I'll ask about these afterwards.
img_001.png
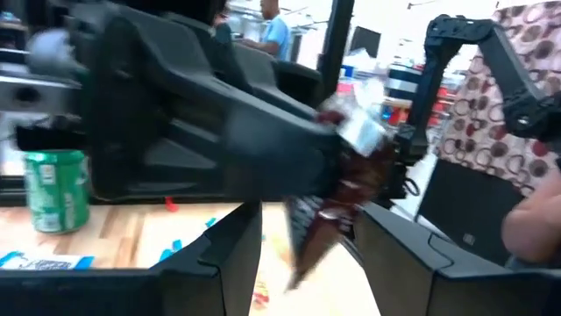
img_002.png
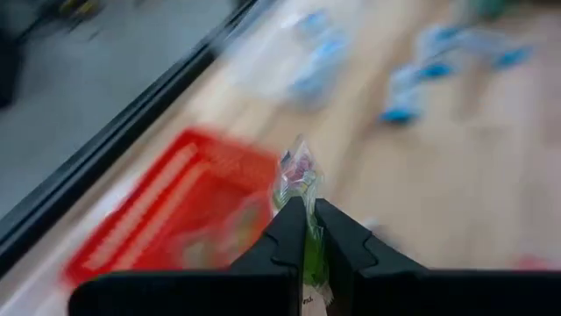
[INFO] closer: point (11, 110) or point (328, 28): Point (328, 28)
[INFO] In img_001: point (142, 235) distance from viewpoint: 40.8 cm
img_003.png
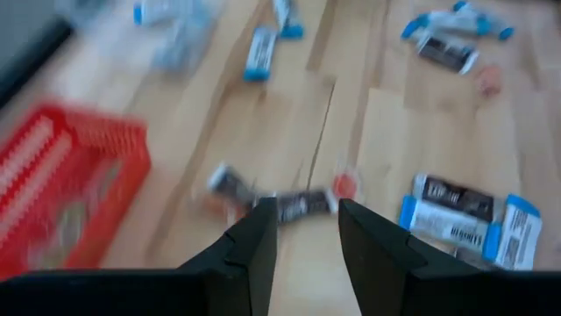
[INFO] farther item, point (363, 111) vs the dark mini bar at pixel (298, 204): Point (363, 111)
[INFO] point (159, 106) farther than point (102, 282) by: 30.0 cm
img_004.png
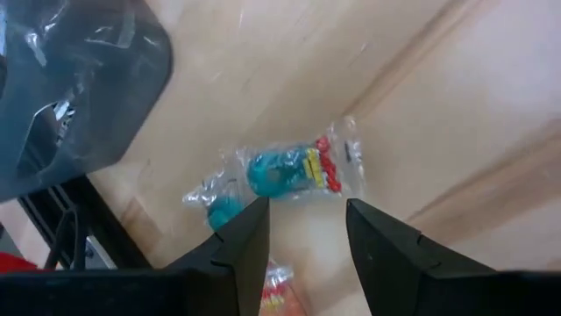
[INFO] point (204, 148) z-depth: 17.5 cm
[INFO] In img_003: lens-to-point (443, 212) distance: 27.0 cm
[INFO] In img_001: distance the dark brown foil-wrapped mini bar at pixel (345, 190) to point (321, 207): 0.9 cm
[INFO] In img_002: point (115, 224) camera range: 21.7 cm
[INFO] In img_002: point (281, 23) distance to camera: 43.4 cm
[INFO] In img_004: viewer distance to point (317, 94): 13.8 cm
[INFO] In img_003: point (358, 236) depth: 8.4 cm
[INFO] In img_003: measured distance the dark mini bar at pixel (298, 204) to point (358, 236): 18.8 cm
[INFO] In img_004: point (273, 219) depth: 16.3 cm
